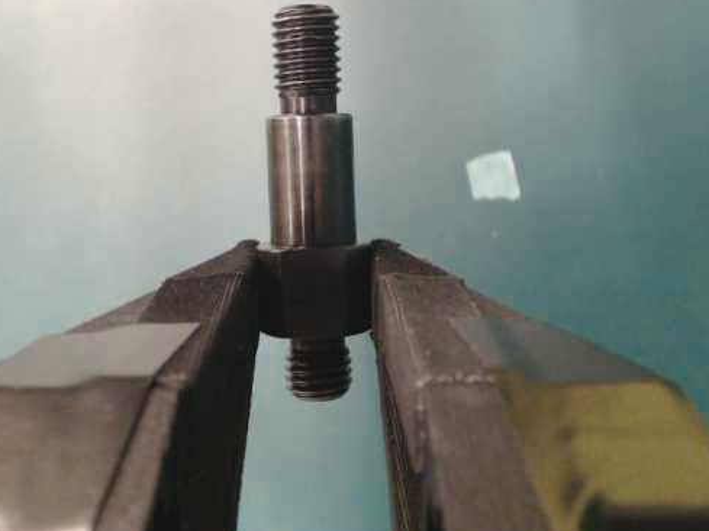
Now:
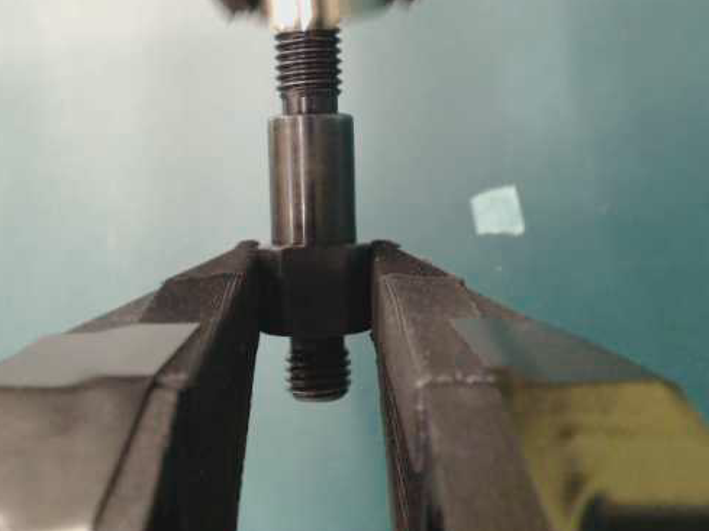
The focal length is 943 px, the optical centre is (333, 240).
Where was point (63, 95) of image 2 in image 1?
[53, 61]
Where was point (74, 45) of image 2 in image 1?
[64, 11]
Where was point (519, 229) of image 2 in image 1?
[516, 194]
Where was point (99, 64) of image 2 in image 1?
[89, 30]
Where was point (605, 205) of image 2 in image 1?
[602, 171]
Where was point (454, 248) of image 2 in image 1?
[449, 215]
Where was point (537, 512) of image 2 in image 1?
on the gripper
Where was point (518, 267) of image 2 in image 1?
[514, 234]
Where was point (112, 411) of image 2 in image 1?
on the gripper
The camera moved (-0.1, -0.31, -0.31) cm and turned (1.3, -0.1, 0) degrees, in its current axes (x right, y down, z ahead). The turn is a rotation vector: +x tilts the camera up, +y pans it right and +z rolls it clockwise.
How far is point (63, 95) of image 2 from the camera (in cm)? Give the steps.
In image 1: (53, 61)
Lens distortion: small
Without the rotation = (53, 61) rotated by (-1.3, 0.1, 0) degrees = (56, 83)
Parallax in y = 83 - 95 = -12 px
Pixels from centre = 83 - 240 = -157 px
Depth = (focal length × move down - pixels from centre × move ahead) / parallax = (943 × (-0.31) - (-157) × (-0.31)) / (-12) = (-292.33 - 48.67) / (-12) = -341 / (-12) = 28.4 cm
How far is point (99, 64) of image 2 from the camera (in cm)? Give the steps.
In image 1: (89, 30)
Lens distortion: small
Without the rotation = (89, 30) rotated by (-1.3, 0.1, 0) degrees = (92, 52)
Parallax in y = 52 - 64 = -12 px
Pixels from centre = 52 - 240 = -188 px
Depth = (focal length × move down - pixels from centre × move ahead) / parallax = (943 × (-0.31) - (-188) × (-0.31)) / (-12) = (-292.33 - 58.28) / (-12) = -350.61 / (-12) = 29.2 cm
